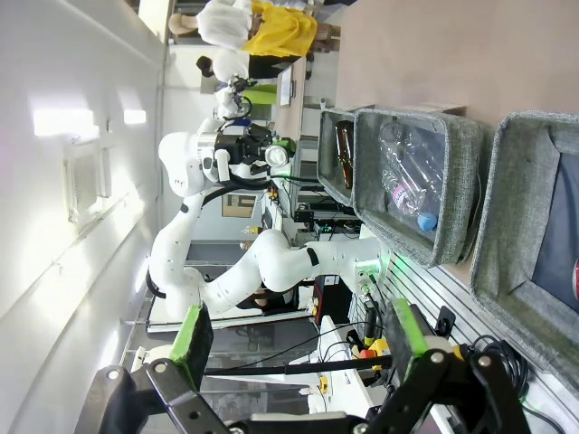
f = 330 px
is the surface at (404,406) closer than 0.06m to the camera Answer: no
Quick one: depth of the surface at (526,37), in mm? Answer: 298mm, roughly.
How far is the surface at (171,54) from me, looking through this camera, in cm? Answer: Approximately 512.1cm.
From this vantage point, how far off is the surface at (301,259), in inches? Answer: Maybe 40.6in.
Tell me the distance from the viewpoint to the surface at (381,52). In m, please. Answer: 0.717m, roughly.
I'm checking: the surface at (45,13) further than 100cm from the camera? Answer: yes
